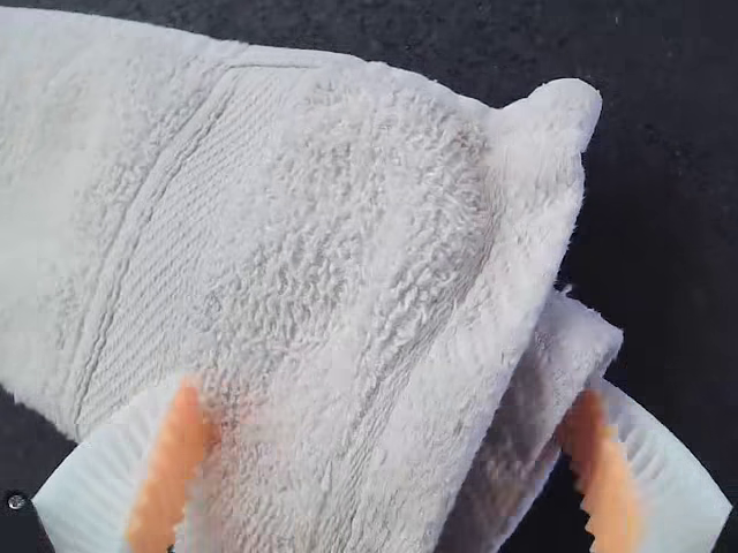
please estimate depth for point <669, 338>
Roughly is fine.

~13 cm

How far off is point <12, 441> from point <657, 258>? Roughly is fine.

~20 cm

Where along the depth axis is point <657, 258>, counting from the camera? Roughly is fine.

~14 cm

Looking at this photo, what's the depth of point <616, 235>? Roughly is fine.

~14 cm

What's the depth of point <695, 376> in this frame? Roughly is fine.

~13 cm

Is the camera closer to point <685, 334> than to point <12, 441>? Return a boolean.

true

